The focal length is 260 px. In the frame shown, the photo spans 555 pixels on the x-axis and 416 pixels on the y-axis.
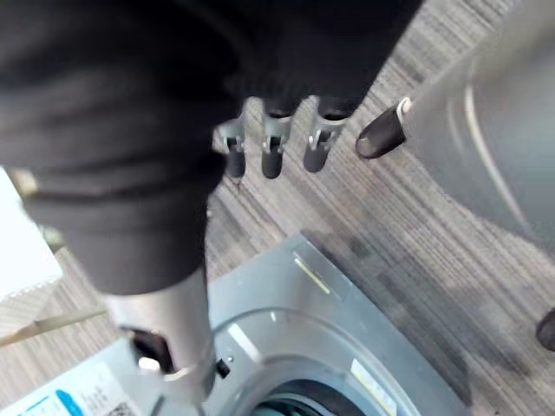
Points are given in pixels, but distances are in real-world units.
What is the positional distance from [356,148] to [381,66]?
1.632 feet

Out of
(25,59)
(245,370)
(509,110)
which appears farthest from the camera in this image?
(245,370)

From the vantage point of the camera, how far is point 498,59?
0.143 m

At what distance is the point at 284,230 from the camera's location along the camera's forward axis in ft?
2.159

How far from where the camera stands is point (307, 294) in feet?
1.561

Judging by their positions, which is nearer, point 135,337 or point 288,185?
point 135,337

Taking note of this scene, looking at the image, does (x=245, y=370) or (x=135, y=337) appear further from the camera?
(x=245, y=370)

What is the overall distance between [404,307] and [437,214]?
212 millimetres

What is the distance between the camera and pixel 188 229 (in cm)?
5.9

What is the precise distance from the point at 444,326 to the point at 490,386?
0.152 meters

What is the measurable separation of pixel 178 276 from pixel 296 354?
1.155 ft

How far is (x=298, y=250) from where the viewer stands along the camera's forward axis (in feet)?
1.891

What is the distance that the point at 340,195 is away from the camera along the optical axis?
0.583 meters

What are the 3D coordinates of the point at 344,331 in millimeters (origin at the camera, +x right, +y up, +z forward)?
(132, -201, 460)

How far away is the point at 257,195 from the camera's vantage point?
2.205ft

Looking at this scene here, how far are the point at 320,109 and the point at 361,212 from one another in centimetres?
47.6

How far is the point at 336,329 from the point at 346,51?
1.502 ft

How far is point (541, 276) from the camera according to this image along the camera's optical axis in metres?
0.458

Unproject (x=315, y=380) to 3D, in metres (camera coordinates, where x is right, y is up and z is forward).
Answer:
(0.061, -0.221, 0.352)

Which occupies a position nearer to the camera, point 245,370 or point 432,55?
point 245,370

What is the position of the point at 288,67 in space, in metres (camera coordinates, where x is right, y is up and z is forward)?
(0.005, 0.040, 0.069)

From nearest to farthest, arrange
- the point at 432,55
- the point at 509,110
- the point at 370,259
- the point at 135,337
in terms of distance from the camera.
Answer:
the point at 135,337 < the point at 509,110 < the point at 432,55 < the point at 370,259

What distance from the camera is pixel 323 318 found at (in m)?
0.452
